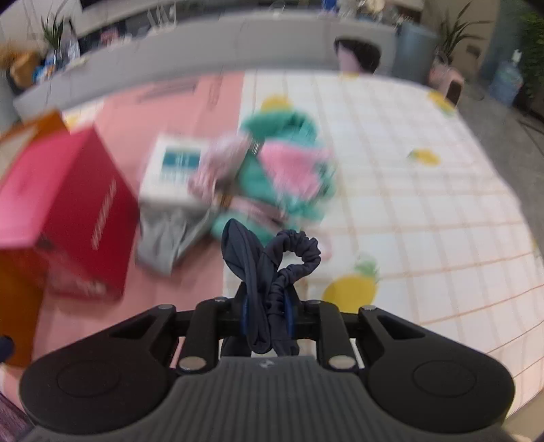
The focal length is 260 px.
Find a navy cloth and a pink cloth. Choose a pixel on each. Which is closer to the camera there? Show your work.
Navy cloth: at (267, 306), depth ≈ 12.4 cm
Pink cloth: at (289, 165), depth ≈ 23.6 cm
Compare the depths: 12.4 < 23.6
Closer to the camera: navy cloth
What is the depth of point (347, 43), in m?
1.008
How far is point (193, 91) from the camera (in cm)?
38.1
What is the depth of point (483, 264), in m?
0.205
